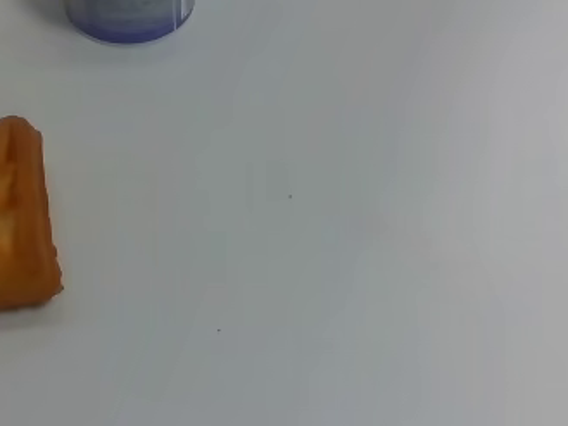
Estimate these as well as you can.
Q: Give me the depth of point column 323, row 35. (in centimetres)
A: 52.3 centimetres.
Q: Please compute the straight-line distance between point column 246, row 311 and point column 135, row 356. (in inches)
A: 1.9 inches.
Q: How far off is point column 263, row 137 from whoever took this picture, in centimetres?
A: 48.0 centimetres.
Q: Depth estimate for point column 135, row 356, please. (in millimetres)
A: 407 millimetres.
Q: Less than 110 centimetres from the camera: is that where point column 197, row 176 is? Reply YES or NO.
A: YES.
